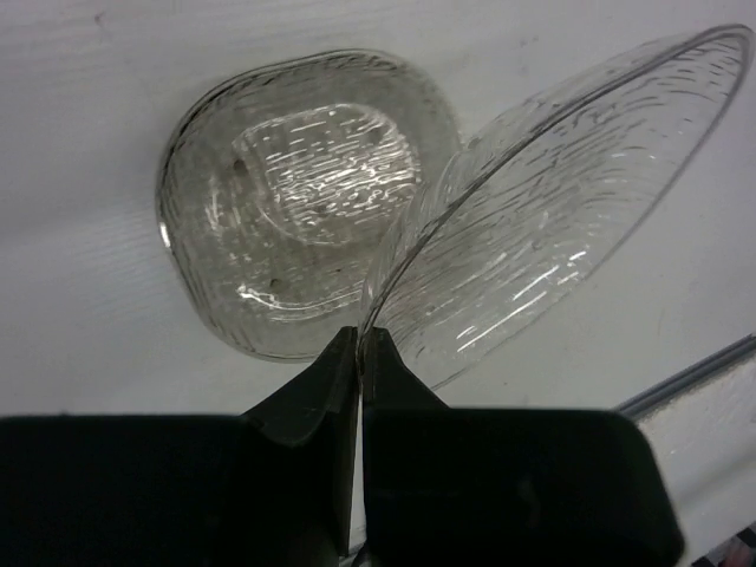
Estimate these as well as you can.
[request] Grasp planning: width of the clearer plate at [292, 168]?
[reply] ~11.2 cm
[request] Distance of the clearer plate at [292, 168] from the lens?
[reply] ~21.8 cm
